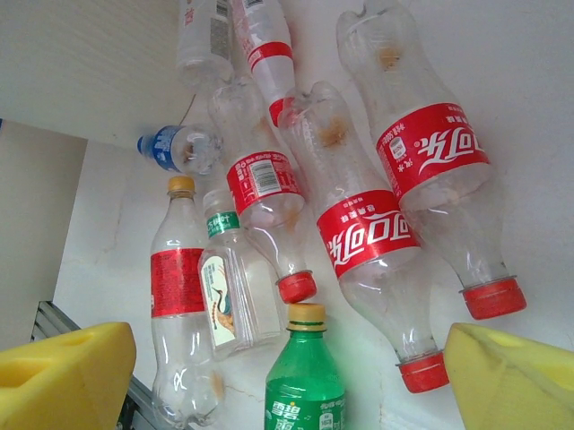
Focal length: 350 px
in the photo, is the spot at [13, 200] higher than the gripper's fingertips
yes
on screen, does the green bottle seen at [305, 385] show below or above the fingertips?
below
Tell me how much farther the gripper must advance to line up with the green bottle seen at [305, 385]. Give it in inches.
3.9
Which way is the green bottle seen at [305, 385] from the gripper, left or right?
right
